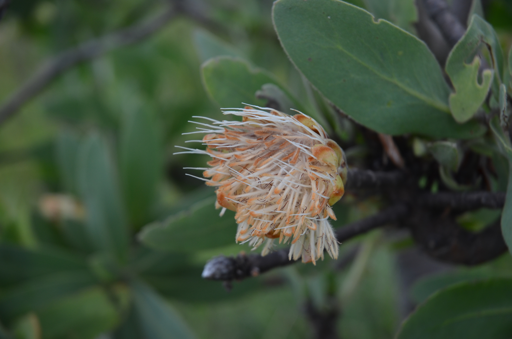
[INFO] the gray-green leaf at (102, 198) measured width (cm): 1.8
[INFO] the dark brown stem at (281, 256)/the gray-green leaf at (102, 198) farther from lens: gray-green leaf
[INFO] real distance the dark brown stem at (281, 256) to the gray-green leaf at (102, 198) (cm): 15.9
